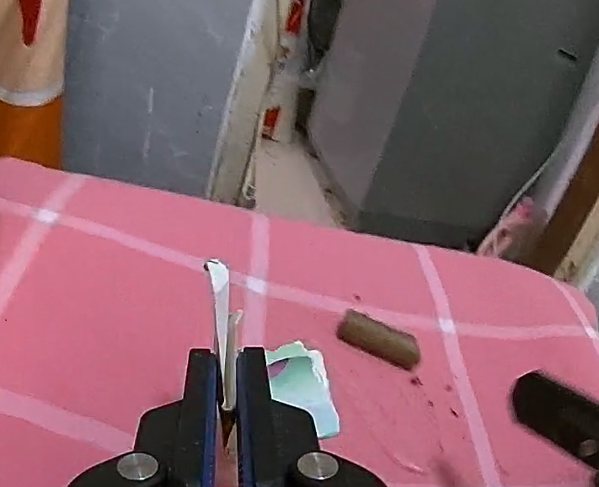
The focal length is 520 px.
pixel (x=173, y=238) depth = 9.8 inches.
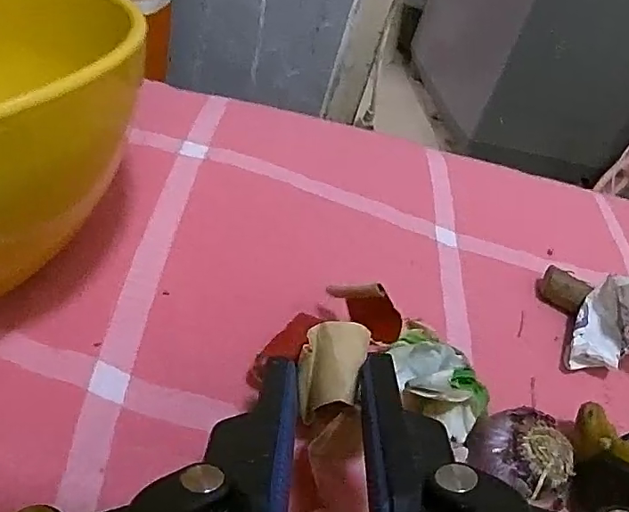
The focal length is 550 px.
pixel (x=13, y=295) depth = 5.3 inches.
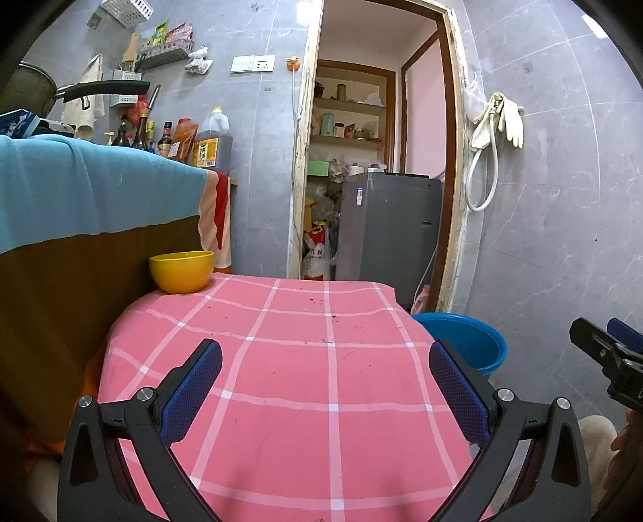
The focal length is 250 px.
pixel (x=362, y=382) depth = 9.4 inches.
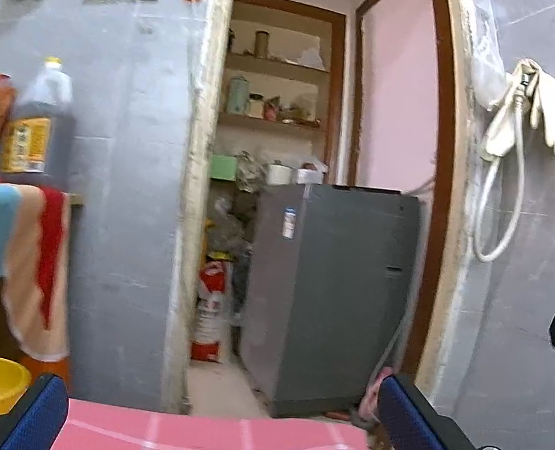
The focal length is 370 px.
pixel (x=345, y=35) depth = 80.9 inches.
